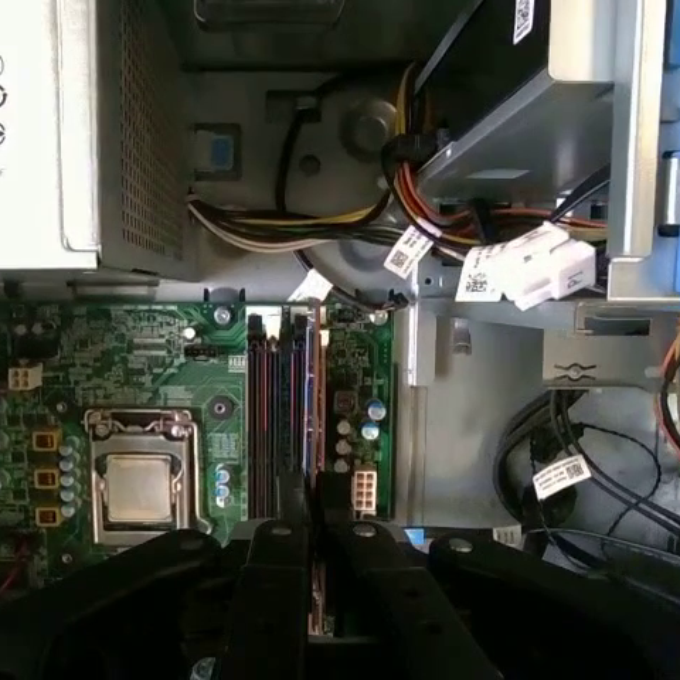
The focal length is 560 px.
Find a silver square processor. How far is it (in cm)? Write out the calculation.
Pixel: (140, 480)
Edges: (137, 455), (140, 522)
Apparent size = sqrt((140 - 137)^2 + (522 - 455)^2) = 67 px
Actual size: about 3.2 cm
Distance from the camera = focal length * actual size / apparent size = 560 * 3.2 / 67 = 26.7 cm
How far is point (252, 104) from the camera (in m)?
0.261
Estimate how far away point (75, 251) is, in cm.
11.7
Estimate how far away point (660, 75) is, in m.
0.105
